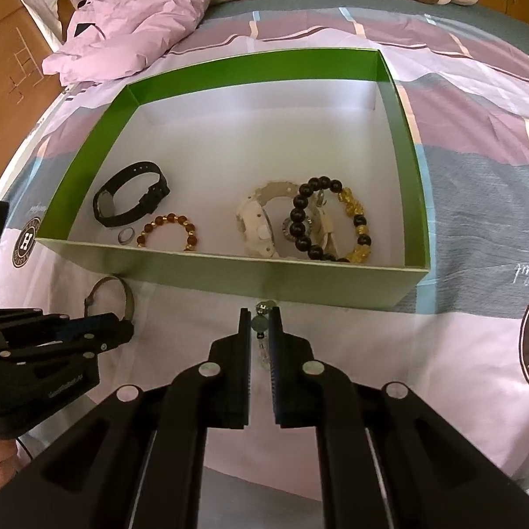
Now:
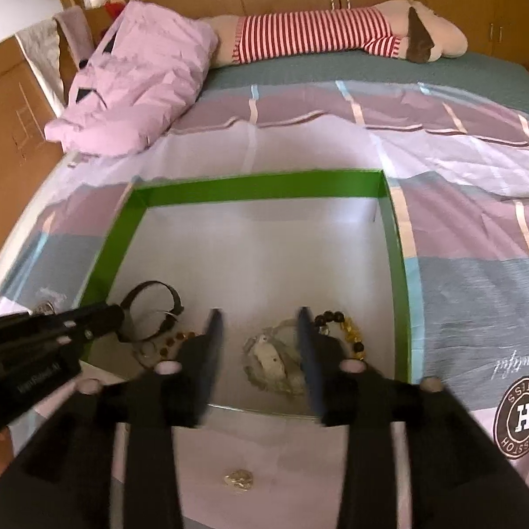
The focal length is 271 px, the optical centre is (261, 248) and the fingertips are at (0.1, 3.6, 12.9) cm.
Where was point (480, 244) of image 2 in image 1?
[488, 146]
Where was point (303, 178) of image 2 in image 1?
[301, 57]
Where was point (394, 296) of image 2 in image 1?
[400, 172]
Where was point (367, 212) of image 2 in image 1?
[366, 100]
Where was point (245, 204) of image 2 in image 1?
[240, 90]
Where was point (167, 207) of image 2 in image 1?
[161, 101]
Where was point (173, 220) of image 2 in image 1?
[167, 119]
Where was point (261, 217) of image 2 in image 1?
[259, 106]
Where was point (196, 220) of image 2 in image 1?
[192, 115]
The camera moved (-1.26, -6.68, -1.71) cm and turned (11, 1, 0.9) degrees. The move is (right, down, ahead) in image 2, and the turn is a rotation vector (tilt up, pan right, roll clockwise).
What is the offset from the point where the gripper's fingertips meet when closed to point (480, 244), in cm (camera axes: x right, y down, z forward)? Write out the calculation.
In image 1: (488, 146)
Lens distortion: too large to triangulate
Depth by eye: about 22.5 cm
Right of the camera: about 24.0 cm
Down from the camera: about -0.4 cm
Offset = (right, down, depth) - fingertips = (24.0, -0.4, 22.5) - (0.1, 3.6, 12.9) = (23.9, -4.0, 9.6) cm
Between the fingers? no
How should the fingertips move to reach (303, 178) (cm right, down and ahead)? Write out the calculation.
In image 1: (301, 57)
Lens distortion: too large to triangulate
Depth by eye: about 24.8 cm
Right of the camera: about 4.0 cm
Down from the camera: about -6.6 cm
Offset = (right, down, depth) - fingertips = (4.0, -6.6, 24.8) - (0.1, 3.6, 12.9) = (3.9, -10.2, 11.9) cm
Between the fingers? no
